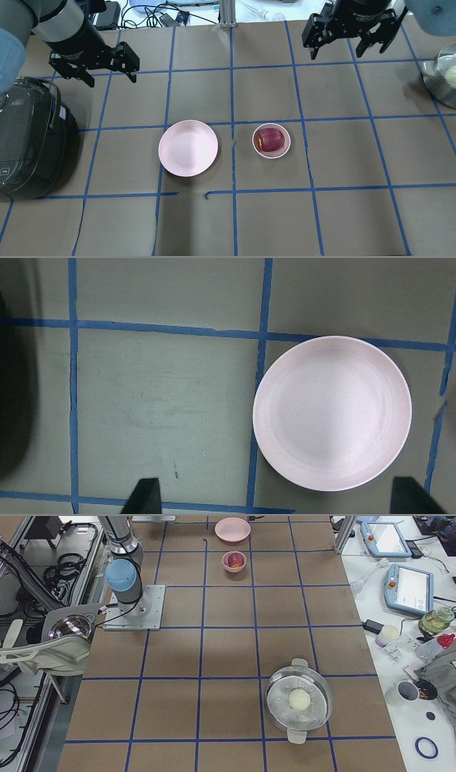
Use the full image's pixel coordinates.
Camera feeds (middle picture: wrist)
axial distance tip to the plate at (330, 412) - 335 mm.
left or right the plate at (330, 412) - Right.
